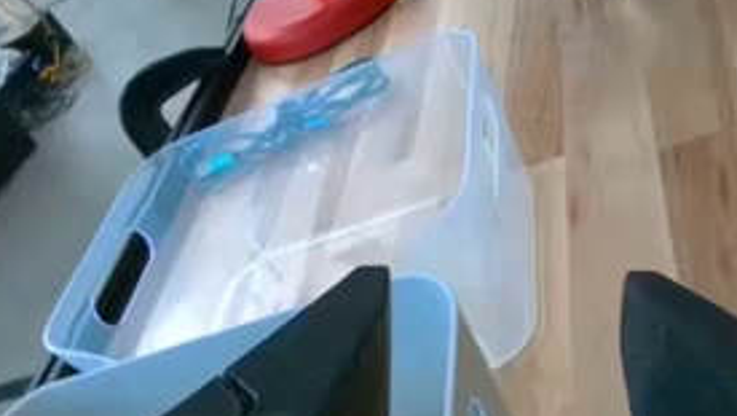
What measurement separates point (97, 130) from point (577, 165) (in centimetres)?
386.8

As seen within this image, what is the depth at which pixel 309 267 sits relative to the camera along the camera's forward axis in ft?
1.51

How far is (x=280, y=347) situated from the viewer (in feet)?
0.27

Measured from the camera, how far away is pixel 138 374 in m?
0.32

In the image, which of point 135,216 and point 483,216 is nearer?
point 483,216

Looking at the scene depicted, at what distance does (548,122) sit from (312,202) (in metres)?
0.15

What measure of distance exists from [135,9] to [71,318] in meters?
5.12

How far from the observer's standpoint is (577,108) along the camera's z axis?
0.44 metres

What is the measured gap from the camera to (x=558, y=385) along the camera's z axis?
318mm

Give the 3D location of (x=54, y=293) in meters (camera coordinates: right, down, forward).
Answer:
(-1.028, 0.280, 2.978)

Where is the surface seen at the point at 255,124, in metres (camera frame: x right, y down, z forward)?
(-0.072, -0.055, 0.574)

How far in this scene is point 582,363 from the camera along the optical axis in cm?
32.0

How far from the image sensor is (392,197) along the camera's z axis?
47.0 cm

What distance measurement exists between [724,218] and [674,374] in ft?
0.89

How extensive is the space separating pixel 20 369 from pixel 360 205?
251.2 centimetres

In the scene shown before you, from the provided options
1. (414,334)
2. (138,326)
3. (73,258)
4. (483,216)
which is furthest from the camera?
(73,258)

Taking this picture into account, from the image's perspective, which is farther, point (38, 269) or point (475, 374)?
point (38, 269)

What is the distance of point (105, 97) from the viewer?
4.31m

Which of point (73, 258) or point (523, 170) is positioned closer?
point (523, 170)

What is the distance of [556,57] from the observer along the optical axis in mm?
492

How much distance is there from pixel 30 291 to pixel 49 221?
0.46 meters

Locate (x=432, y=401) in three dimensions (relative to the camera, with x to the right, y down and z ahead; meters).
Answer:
(0.023, 0.067, 0.307)

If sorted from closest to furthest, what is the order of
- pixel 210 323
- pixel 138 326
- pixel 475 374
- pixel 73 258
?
pixel 475 374, pixel 138 326, pixel 210 323, pixel 73 258
